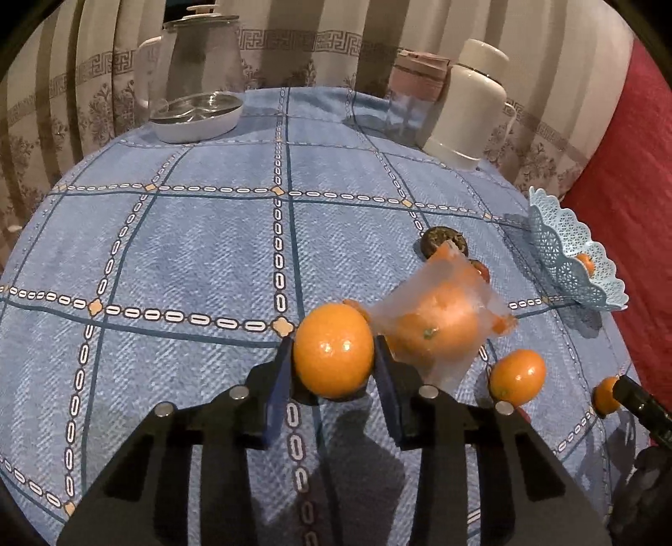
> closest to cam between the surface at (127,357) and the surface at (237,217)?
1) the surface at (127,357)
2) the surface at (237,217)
1)
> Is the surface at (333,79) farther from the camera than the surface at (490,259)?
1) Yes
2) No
1)
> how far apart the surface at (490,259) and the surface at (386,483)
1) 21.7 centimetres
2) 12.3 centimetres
1)
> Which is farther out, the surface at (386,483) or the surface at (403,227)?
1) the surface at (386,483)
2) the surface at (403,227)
2)
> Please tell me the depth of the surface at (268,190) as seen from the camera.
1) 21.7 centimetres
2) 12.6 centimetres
1)
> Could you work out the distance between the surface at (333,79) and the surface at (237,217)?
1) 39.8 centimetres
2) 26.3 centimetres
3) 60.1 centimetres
1)
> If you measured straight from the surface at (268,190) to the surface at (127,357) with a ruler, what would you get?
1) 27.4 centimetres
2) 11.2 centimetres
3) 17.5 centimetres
3)
